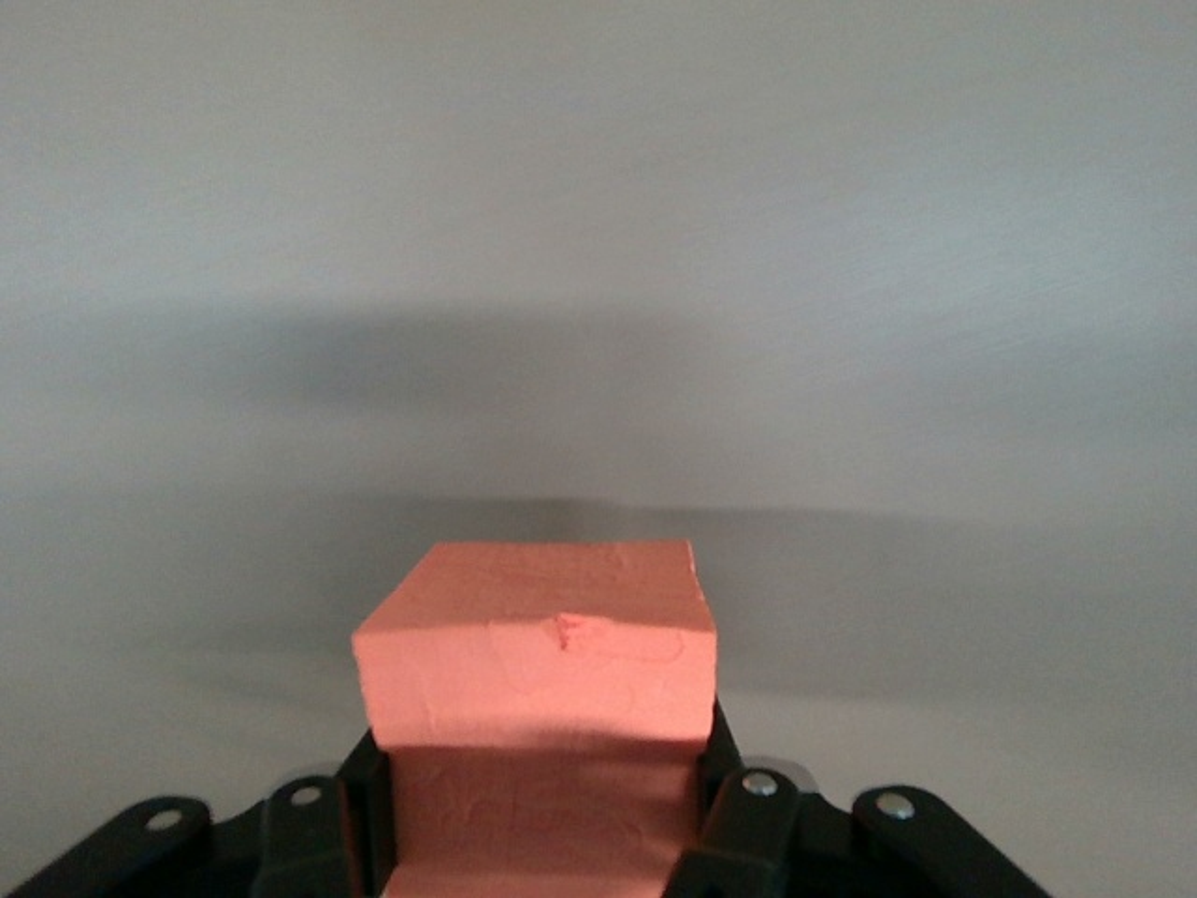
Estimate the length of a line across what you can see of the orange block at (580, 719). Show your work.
Real size ≈ 6.1 cm
Edge pixels: (369, 719), (711, 719)
Size in the image = 711 - 369 = 342 px
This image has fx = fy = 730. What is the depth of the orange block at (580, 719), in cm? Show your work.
Distance = focal length * real size / size in the image = 730 * 6.1 / 342 = 13.0 cm
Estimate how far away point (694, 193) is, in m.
0.216
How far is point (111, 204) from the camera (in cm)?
23.3
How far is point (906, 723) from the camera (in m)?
0.241
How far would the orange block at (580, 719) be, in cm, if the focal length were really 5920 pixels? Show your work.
Distance = focal length * real size / size in the image = 5920 * 6.1 / 342 = 105.6 cm
